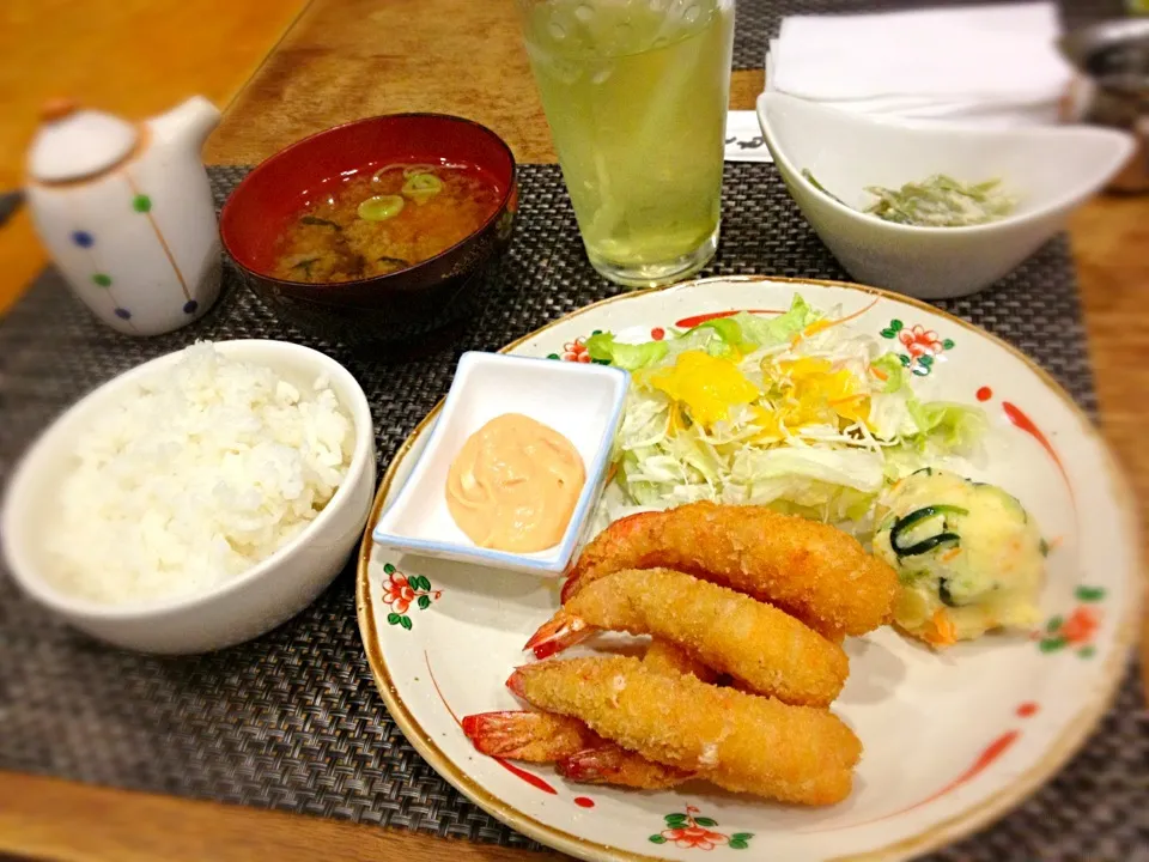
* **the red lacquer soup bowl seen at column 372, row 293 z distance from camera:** 0.392 m
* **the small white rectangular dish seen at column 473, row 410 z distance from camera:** 0.402 m
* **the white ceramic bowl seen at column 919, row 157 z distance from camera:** 0.366 m
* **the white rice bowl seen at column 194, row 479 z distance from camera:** 0.318 m
